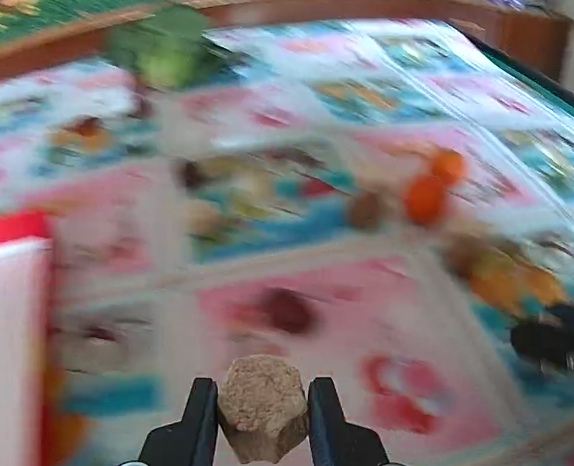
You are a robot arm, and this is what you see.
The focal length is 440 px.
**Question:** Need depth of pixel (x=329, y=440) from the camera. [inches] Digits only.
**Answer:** 3.4

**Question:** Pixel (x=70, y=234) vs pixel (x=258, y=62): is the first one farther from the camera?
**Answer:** No

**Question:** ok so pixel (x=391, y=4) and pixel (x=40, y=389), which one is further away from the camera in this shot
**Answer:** pixel (x=391, y=4)

